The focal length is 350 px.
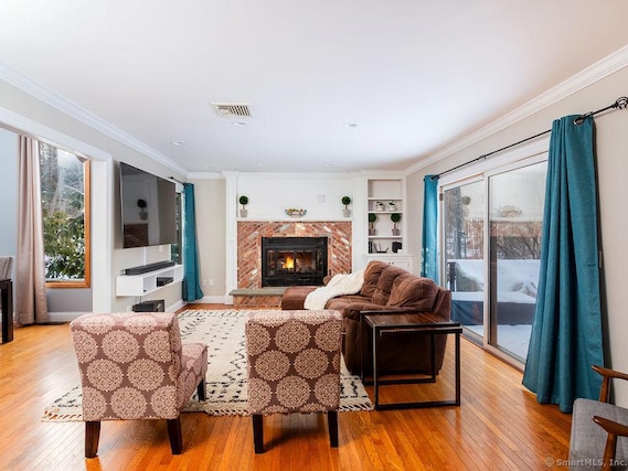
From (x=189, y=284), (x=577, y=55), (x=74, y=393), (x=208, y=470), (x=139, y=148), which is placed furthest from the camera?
(x=189, y=284)

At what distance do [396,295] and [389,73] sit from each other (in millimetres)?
2036

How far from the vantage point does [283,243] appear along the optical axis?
6475mm

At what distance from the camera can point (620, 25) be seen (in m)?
1.95

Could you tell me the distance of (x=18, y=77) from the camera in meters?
2.49

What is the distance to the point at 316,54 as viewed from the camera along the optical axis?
2.24 metres

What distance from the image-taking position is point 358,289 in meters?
4.66

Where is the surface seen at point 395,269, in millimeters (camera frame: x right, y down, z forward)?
(976, 411, 4159)

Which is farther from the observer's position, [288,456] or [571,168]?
[571,168]

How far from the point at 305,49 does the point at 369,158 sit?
3.23 m

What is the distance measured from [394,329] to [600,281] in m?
1.45

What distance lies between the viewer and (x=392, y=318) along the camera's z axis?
282 centimetres

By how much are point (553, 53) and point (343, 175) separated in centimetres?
444

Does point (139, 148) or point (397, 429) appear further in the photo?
point (139, 148)

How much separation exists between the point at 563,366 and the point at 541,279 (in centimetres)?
65

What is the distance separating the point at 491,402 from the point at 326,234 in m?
4.16

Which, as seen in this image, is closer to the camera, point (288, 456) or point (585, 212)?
point (288, 456)

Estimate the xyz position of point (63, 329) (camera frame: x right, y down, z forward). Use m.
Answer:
(-3.48, 1.30, 4.72)

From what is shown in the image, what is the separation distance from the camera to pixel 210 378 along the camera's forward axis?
3056 mm

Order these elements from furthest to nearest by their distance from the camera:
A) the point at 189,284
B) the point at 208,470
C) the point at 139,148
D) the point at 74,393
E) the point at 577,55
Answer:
the point at 189,284 → the point at 139,148 → the point at 74,393 → the point at 577,55 → the point at 208,470

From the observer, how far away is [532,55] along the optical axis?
7.44 ft

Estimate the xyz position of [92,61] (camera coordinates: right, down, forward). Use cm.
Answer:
(-150, -118, 230)

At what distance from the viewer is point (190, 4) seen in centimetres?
174
